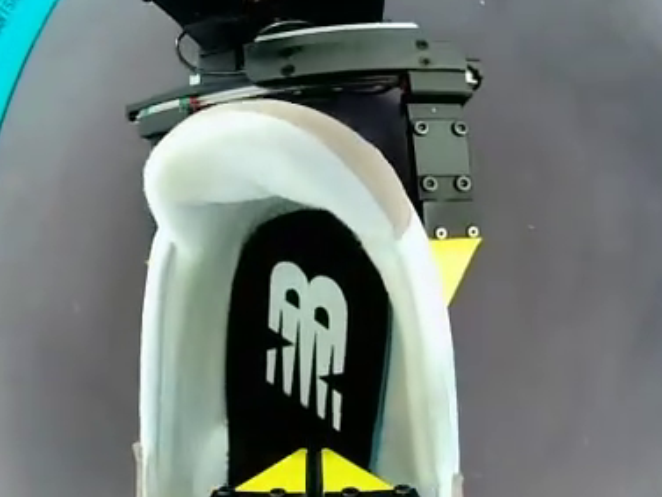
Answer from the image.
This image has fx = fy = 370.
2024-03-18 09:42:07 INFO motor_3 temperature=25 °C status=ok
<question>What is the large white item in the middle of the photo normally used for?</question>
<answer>It is worn on the foot to protect and cushion it while walking.</answer>
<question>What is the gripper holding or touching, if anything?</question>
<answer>It looks to be at a white shoe, with its yellow tips by the shoe's opening.</answer>
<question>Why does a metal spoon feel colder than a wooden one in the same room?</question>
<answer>Metal conducts heat away from your hand faster than wood does.</answer>
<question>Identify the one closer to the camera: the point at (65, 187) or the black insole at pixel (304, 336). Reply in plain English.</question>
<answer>In the depth comparison of the point at (65, 187) and the black insole at pixel (304, 336), the closer one is the black insole at pixel (304, 336).</answer>
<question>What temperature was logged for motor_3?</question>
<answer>25 °C</answer>
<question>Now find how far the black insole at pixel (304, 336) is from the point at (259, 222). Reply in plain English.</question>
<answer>The distance separating the point at (259, 222) and the black insole at pixel (304, 336) is roughly 4.5 centimetres.</answer>
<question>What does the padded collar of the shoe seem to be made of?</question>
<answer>Soft padded fabric</answer>
